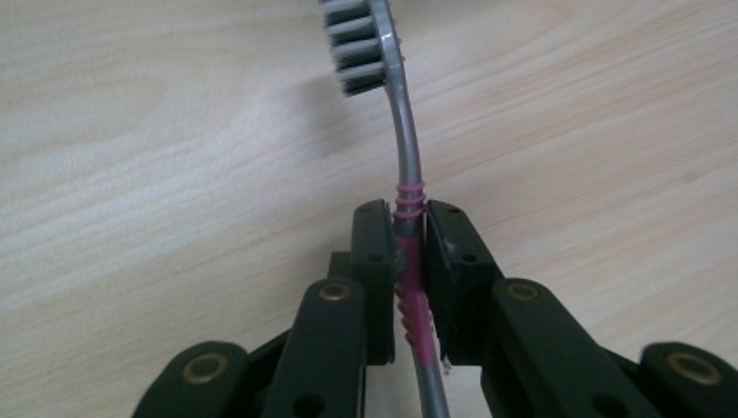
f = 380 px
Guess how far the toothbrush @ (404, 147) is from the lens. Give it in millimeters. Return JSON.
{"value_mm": 95}

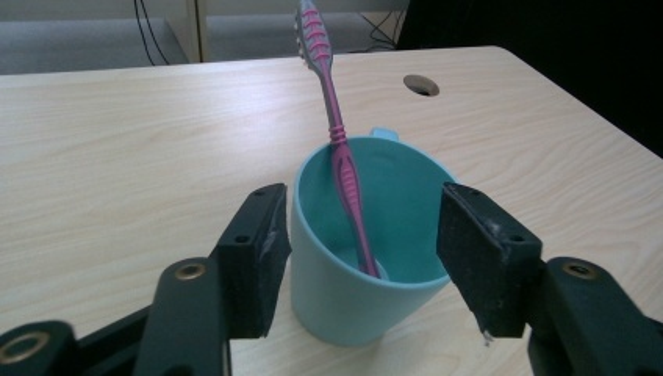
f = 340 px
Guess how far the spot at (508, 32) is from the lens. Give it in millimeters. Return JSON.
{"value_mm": 1199}

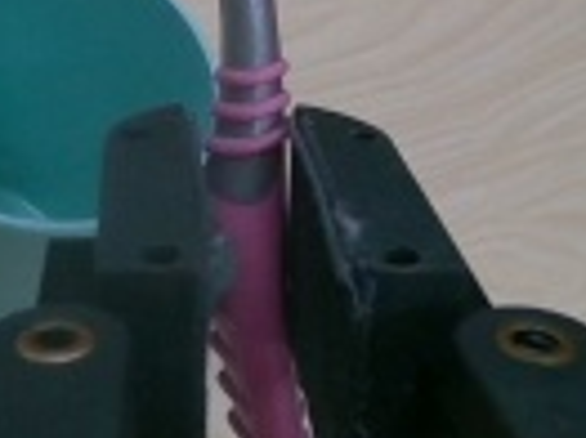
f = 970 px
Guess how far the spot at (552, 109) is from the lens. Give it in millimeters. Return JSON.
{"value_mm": 444}

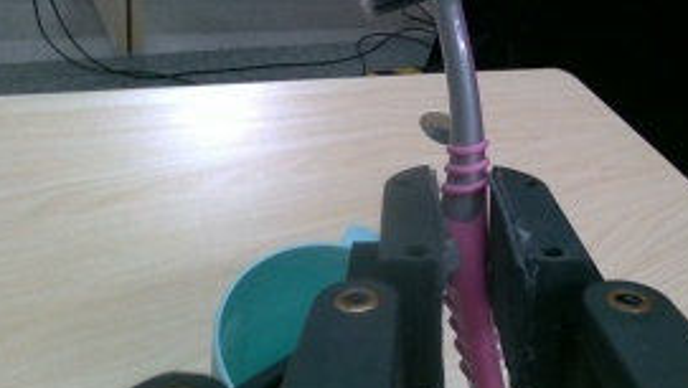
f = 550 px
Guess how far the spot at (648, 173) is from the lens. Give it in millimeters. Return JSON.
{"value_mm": 536}

